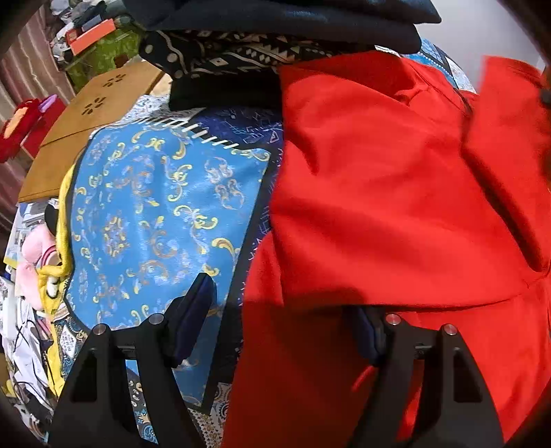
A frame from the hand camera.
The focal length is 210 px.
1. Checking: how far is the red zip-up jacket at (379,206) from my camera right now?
11.6 centimetres
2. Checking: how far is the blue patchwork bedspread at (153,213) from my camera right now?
12.7 centimetres
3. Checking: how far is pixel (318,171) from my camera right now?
13.8 centimetres
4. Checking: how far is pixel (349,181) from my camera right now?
12.8 centimetres
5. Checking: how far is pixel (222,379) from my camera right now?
11.0 centimetres
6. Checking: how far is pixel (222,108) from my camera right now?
17.6 centimetres
